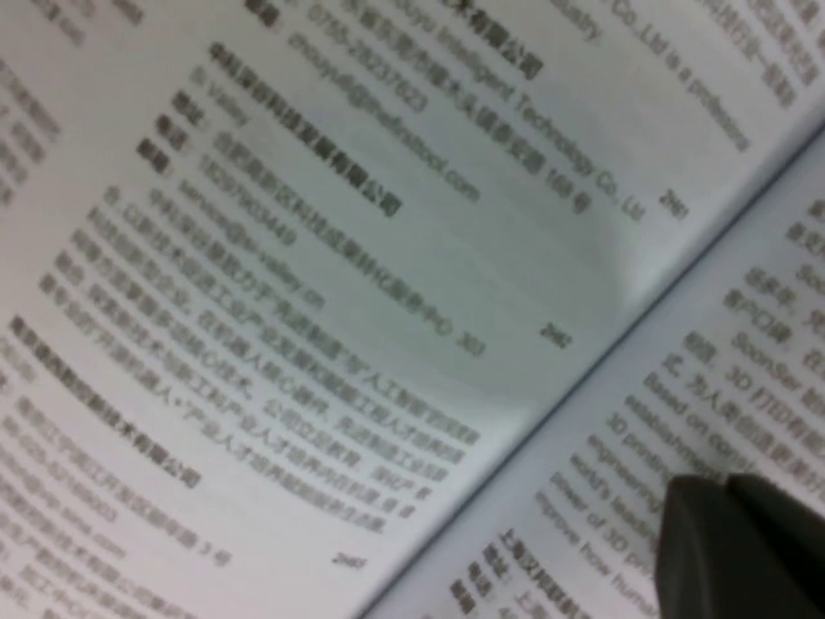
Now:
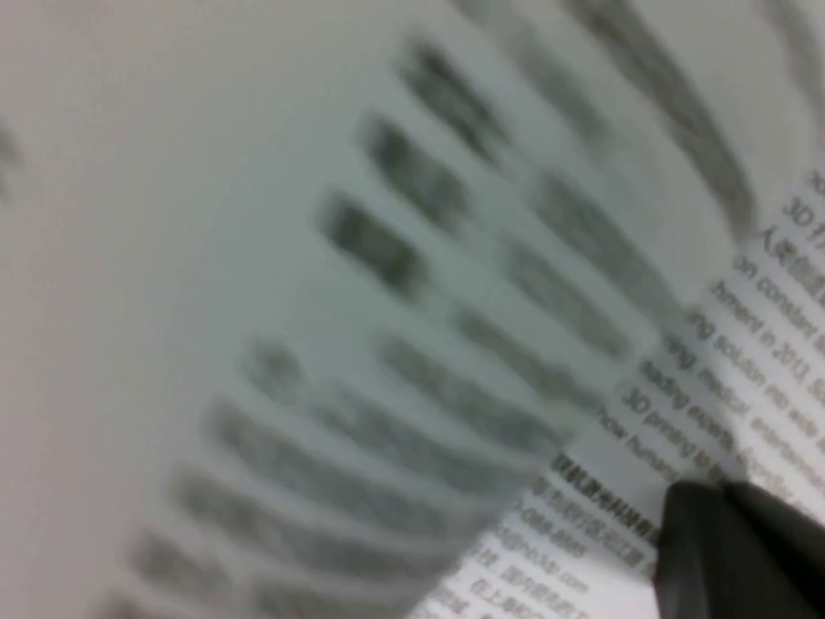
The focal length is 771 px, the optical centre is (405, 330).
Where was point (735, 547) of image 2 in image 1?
on the gripper
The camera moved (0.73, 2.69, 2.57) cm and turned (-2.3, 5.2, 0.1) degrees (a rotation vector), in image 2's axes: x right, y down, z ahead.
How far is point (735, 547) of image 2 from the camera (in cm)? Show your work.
In image 1: it moves with the camera, so can't triangulate
Depth ~ 9.1 cm
